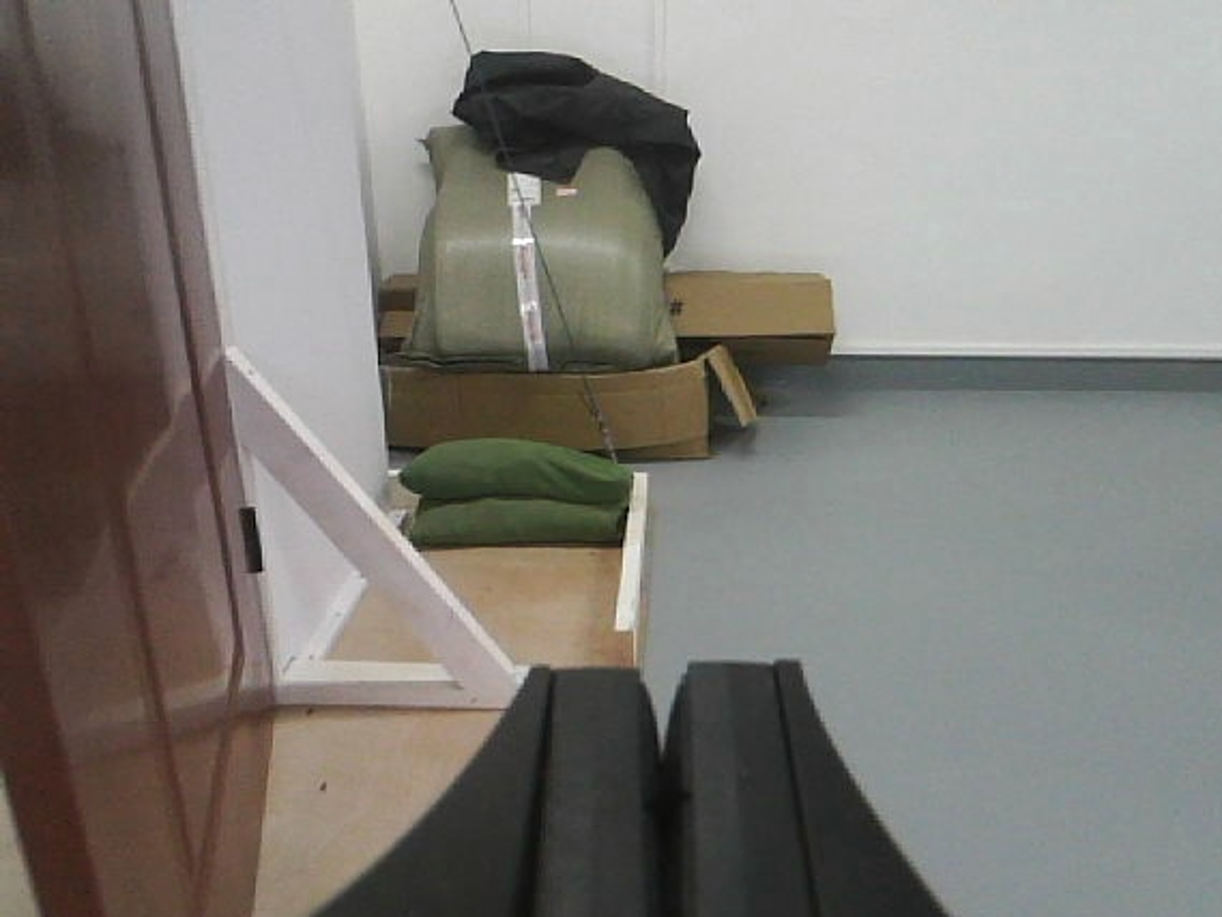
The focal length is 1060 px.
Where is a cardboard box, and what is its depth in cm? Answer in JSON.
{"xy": [776, 316], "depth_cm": 277.4}
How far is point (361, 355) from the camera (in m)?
2.054
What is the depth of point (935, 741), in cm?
162.0
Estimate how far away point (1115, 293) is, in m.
3.015
